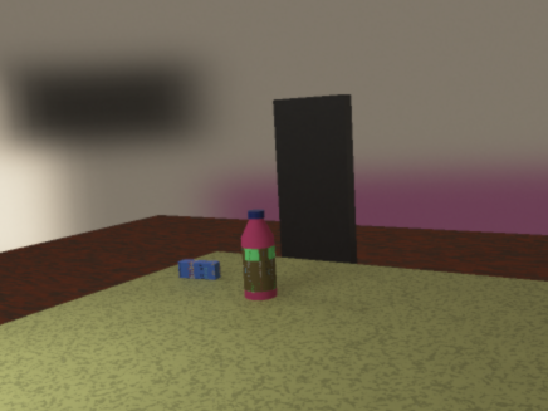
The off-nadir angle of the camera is 82 degrees.
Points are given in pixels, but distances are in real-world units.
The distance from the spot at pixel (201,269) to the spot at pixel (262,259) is 21.4 centimeters.
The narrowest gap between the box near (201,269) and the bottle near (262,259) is 12.6 centimeters.
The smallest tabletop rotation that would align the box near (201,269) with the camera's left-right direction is 23 degrees.
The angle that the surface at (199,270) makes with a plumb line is 0 degrees.
